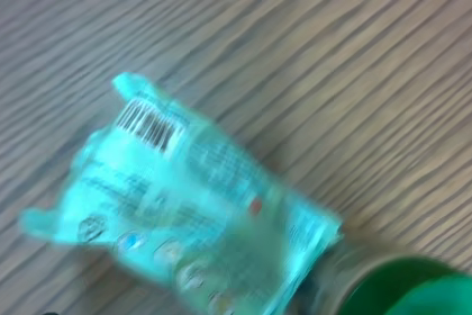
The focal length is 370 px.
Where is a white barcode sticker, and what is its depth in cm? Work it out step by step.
Pixel: (153, 125)
Opposite edges: (124, 110), (175, 140)
Span in pixels = sqrt((175 - 124)**2 + (140 - 110)**2) = 59 px
Physical span ~ 2.4 cm
Depth = focal length * physical span / span in pixels = 370 * 2.4 / 59 = 15.1 cm
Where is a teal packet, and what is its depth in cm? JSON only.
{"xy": [170, 200], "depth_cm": 15.3}
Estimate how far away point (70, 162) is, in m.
0.168
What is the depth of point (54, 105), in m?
0.164
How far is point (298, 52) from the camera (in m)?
0.184
